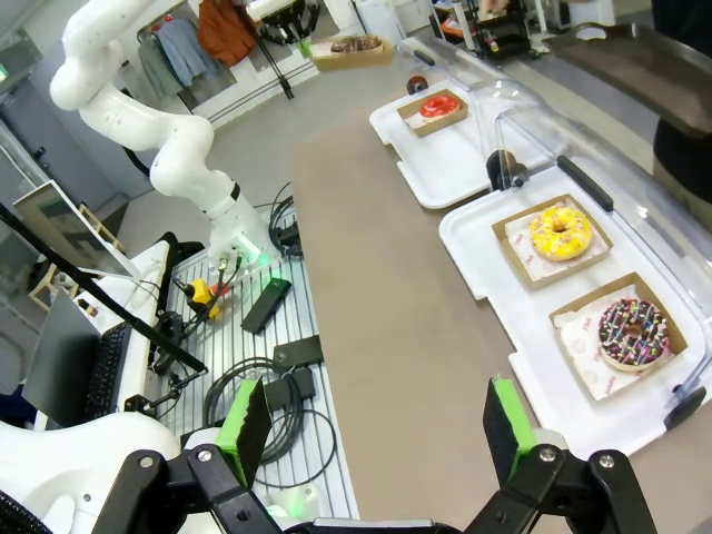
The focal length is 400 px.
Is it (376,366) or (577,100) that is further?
(577,100)

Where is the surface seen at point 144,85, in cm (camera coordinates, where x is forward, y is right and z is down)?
(344.9, -221.3, -197.9)

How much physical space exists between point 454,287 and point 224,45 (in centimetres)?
389.3

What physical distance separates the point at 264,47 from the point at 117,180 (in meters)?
2.267

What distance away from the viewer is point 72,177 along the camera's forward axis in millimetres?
3633

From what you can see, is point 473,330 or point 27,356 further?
point 27,356

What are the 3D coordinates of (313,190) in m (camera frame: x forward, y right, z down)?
(0.916, -0.102, -0.197)

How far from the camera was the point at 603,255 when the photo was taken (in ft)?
1.626

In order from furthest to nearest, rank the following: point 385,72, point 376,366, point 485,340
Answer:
point 385,72, point 376,366, point 485,340

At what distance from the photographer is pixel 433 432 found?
468 millimetres

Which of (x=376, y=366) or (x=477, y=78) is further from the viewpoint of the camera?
(x=477, y=78)

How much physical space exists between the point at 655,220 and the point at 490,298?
0.253 meters

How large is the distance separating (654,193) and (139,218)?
4.110 meters

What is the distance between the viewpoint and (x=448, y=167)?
76.1 cm

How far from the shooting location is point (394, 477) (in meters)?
0.449

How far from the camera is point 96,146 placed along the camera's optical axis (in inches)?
145.44

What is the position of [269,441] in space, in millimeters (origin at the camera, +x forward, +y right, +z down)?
(709, -166, 312)

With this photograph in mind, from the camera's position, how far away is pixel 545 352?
0.464 metres

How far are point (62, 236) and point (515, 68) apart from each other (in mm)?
3060

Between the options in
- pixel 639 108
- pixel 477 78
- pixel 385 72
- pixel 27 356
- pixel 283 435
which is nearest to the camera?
pixel 477 78

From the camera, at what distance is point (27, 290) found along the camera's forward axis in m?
2.406

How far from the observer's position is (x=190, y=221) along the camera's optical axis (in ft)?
9.789

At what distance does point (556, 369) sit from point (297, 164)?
2.692 feet
